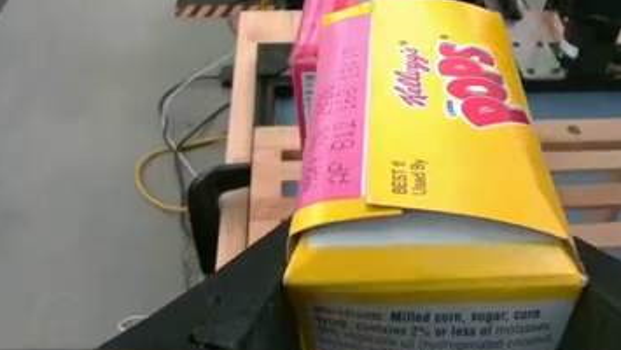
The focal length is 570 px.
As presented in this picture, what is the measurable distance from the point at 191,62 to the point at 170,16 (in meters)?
0.343

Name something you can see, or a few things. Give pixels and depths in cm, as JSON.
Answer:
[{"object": "yellow box", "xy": [429, 167], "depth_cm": 7.7}]

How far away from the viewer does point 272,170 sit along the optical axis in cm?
31.8

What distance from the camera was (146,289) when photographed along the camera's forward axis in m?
1.455

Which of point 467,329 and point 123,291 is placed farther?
point 123,291

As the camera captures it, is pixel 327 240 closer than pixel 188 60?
Yes

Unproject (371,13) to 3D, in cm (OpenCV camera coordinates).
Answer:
(1.2, -3.1, 10.7)

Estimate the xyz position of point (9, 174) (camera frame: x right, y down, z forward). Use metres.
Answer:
(-0.866, -0.006, 1.724)

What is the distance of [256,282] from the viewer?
3.03 inches

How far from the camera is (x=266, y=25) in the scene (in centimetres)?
72.1

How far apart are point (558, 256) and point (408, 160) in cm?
2.3

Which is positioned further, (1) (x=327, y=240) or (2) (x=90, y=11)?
(2) (x=90, y=11)

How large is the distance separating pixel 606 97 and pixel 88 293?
126.3 cm

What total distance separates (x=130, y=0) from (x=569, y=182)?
2385 mm

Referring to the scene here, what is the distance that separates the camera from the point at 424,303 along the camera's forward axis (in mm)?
73

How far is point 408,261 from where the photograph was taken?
0.072 m

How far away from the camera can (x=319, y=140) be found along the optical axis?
0.288ft

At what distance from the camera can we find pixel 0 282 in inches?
58.02
